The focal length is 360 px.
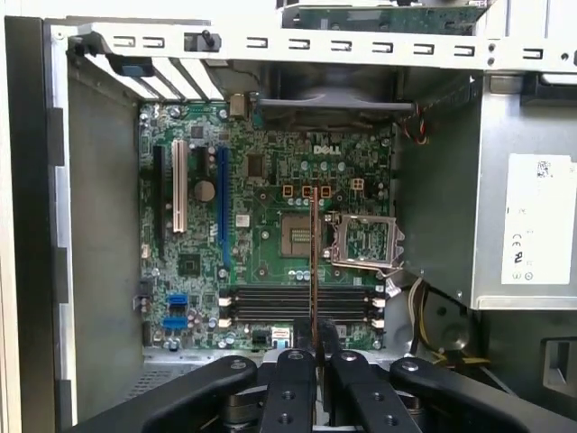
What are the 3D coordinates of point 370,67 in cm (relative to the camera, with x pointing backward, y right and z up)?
(-19.2, 4.4, 8.3)

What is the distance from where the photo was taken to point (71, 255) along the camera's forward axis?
200 millimetres

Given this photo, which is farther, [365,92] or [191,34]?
[365,92]

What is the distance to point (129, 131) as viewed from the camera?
0.33m

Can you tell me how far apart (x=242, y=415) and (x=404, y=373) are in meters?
0.05

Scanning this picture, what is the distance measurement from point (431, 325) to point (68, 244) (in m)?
0.34

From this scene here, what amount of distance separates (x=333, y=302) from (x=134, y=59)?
267 mm

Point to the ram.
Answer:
(315,262)

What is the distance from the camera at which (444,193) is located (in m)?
0.25

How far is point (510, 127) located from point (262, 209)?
0.22m

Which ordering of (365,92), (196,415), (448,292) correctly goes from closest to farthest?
(196,415)
(365,92)
(448,292)

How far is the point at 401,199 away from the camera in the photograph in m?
0.34

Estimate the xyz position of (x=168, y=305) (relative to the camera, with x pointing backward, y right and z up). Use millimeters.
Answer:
(-354, -121, -85)

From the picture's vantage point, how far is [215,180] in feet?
1.14

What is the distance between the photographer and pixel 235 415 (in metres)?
0.10

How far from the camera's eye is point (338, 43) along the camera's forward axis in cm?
18.6

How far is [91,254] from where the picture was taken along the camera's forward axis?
0.27 m

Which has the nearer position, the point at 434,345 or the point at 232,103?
the point at 232,103
